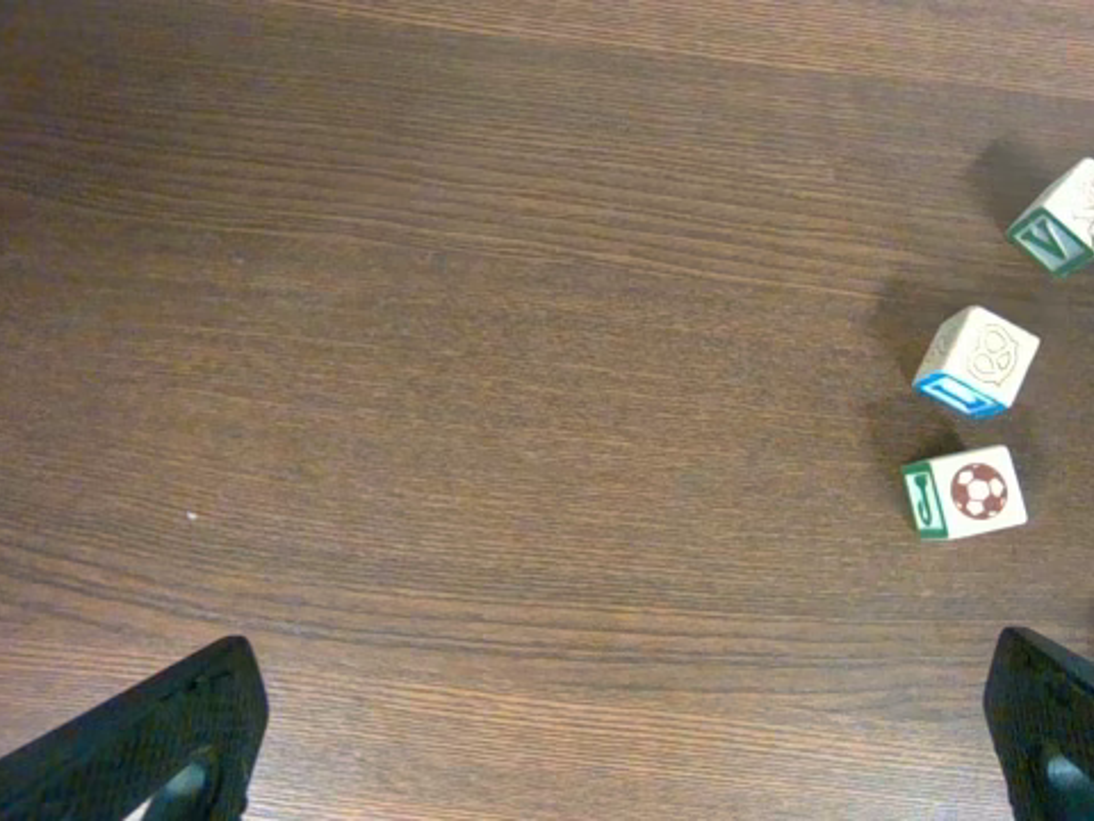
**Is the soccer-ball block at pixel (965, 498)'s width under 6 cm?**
Yes

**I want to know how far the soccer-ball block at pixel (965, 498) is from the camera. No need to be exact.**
27 cm

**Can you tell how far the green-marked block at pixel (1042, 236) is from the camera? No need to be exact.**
31 cm

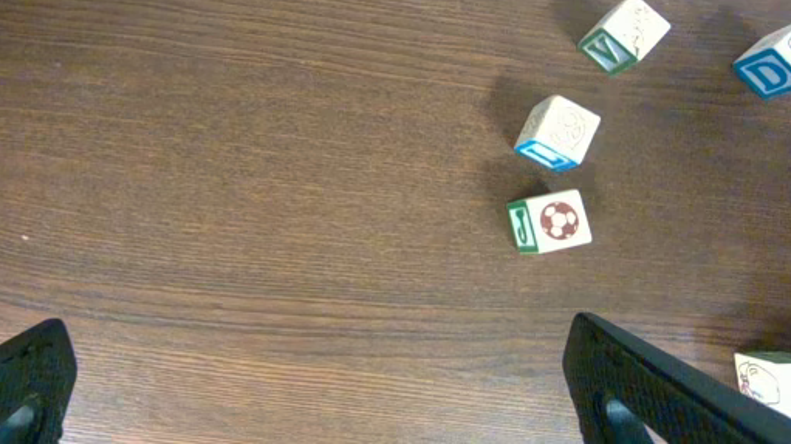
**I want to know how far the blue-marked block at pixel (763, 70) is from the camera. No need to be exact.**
31 cm

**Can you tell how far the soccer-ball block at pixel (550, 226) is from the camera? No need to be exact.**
27 cm

